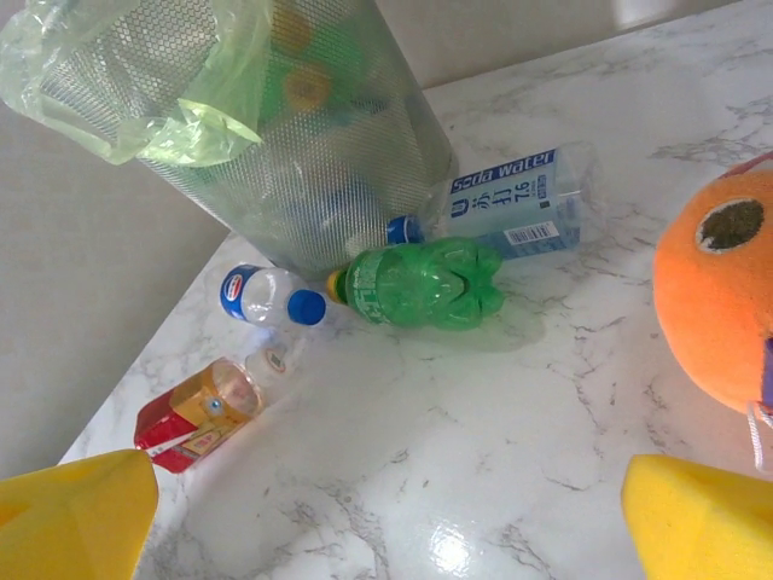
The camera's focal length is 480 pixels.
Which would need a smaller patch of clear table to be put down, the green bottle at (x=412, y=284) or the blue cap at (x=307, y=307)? the blue cap
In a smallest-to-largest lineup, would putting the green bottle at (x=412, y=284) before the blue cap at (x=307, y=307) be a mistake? yes
